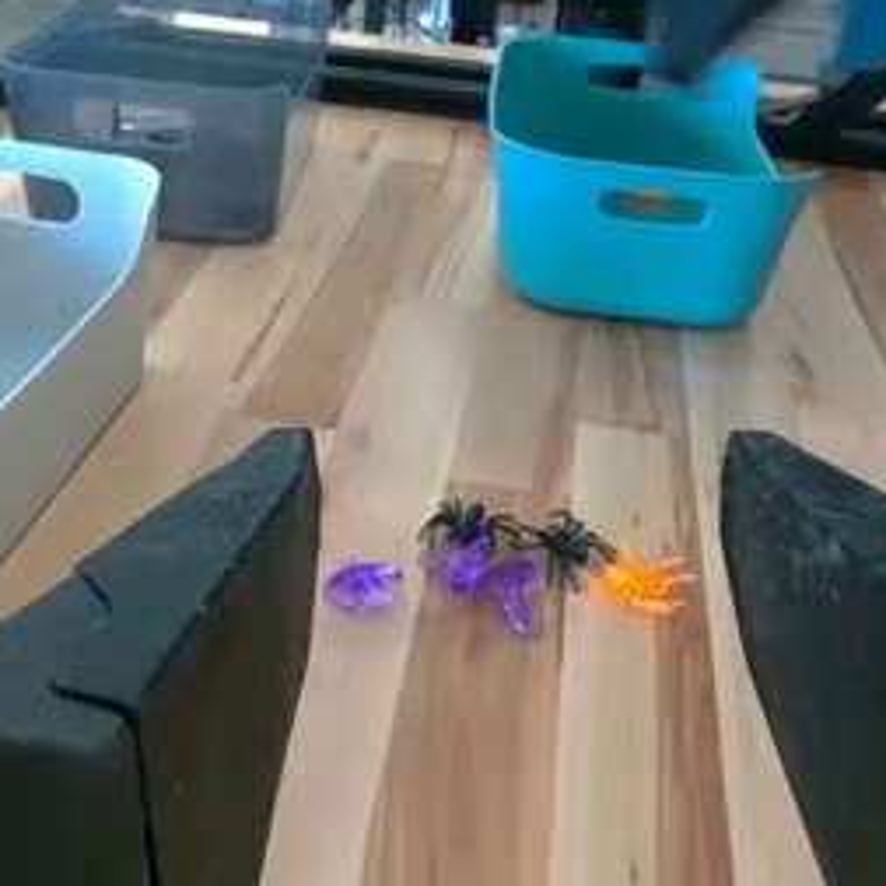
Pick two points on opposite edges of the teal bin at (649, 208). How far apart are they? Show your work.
Physical size: about 12.7 cm
Edges: (500, 165), (803, 201)
Size in pixels = sqrt((803 - 500)^2 + (201 - 165)^2) = 305 px
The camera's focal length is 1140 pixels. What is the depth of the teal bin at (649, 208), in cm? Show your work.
Depth = focal length * physical size / size in pixels = 1140 * 12.7 / 305 = 47.5 cm
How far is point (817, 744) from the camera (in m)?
0.085
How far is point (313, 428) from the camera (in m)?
0.423
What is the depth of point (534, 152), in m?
0.476
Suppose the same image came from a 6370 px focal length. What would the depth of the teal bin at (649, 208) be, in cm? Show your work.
Depth = focal length * physical size / size in pixels = 6370 * 12.7 / 305 = 265.2 cm
